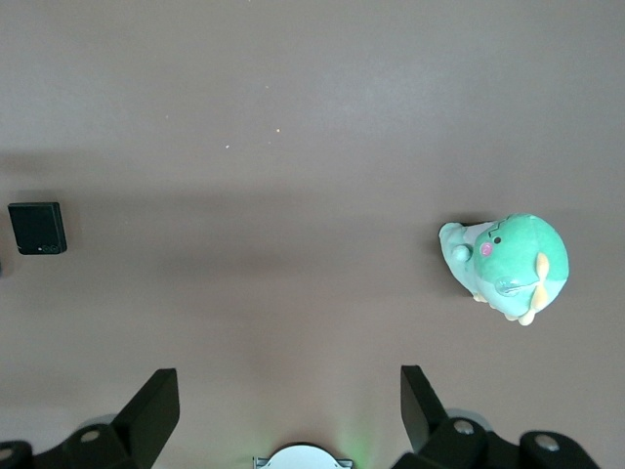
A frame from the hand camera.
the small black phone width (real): 0.076 metres
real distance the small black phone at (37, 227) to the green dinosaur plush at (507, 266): 0.677 metres
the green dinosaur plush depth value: 0.429 metres
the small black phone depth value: 0.589 metres
